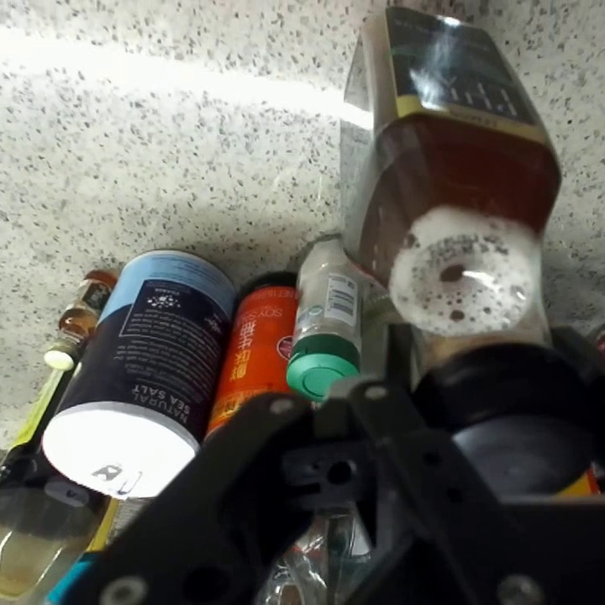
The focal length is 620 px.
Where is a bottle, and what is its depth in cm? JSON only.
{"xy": [325, 354], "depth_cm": 33.2}
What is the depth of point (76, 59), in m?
0.343
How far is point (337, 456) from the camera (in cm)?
11.8
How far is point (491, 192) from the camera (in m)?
0.163
